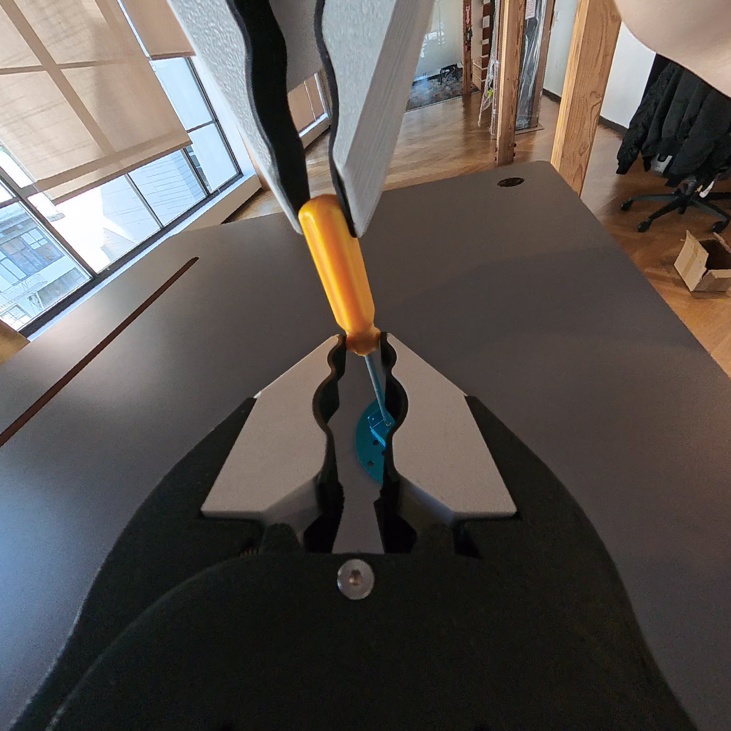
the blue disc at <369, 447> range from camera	0.202 metres
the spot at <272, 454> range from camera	0.077 metres
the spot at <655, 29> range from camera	0.182 metres
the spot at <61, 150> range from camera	2.978 metres
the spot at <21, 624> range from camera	0.176 metres
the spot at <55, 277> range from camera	3.044 metres
